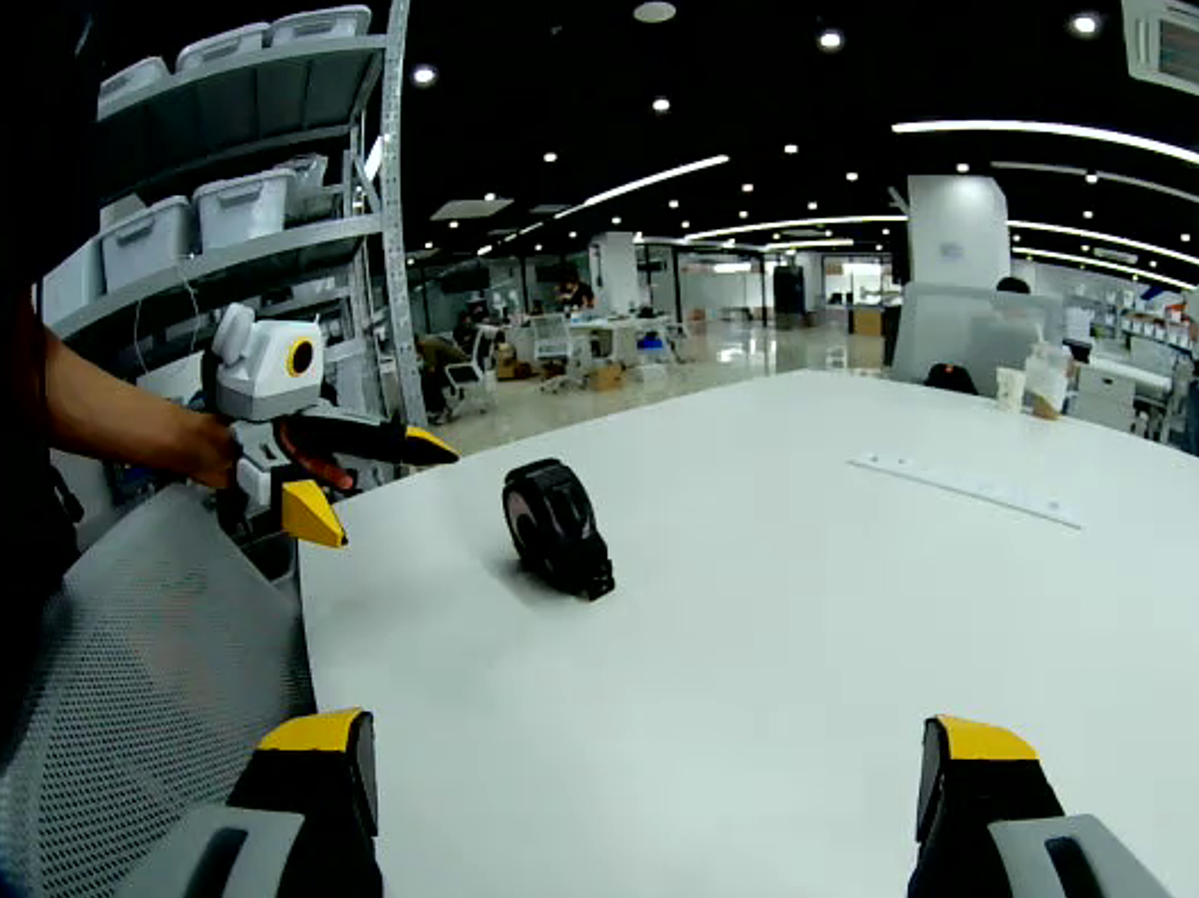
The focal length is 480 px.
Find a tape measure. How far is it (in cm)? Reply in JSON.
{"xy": [544, 501], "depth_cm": 32.8}
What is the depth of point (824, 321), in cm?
524.4
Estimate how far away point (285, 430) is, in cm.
26.7
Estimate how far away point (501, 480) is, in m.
0.57
